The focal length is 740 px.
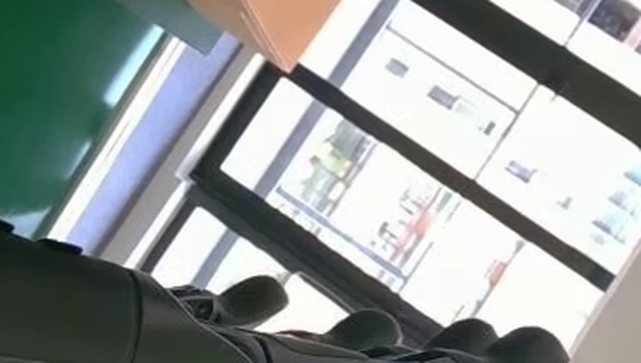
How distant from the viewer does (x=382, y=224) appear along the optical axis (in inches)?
117.43

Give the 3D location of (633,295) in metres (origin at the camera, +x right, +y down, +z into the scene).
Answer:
(1.169, 0.425, 2.682)

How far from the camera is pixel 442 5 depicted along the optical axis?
292.3 centimetres

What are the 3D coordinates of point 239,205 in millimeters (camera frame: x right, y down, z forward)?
(-328, 95, 3094)

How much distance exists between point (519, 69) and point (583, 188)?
1.749 feet

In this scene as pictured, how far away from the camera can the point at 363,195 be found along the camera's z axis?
300.2 cm

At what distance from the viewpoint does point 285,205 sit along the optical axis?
306.8 centimetres

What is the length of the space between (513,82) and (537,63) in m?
0.12

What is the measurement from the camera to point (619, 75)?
110.15 inches

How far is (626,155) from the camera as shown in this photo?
2.78m

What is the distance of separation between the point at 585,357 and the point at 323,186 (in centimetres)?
121.0

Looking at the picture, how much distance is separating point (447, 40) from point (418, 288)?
1010 millimetres

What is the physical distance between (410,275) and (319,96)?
820 mm

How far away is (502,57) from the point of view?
2.87 metres

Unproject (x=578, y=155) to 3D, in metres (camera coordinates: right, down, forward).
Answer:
(1.016, -0.102, 2.813)

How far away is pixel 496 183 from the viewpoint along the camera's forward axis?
9.449ft

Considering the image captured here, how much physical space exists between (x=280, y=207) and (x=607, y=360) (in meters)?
1.40

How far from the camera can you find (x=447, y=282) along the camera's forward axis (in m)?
2.92
